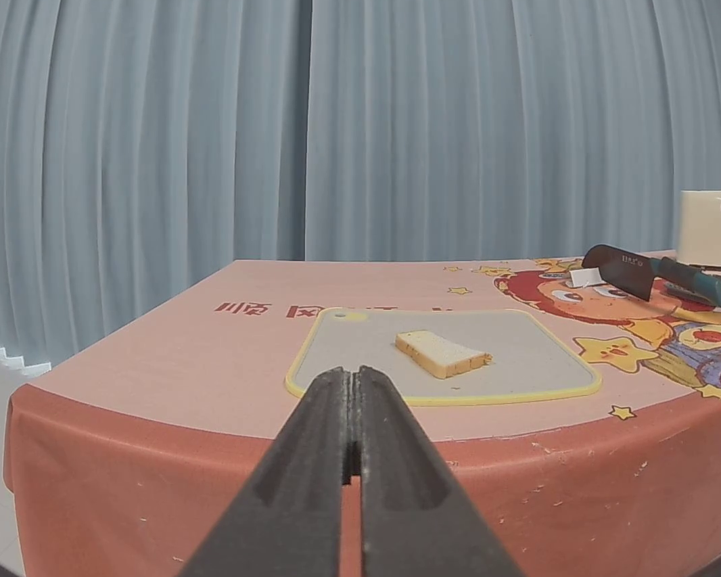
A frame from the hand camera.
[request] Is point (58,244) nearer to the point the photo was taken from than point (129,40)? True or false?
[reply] false
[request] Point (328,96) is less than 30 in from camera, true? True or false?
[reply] false
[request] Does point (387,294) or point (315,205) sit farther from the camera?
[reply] point (315,205)
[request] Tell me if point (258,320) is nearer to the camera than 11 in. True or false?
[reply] false
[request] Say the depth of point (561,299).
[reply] about 19.1 in
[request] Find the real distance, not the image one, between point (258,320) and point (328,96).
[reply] about 38.8 in
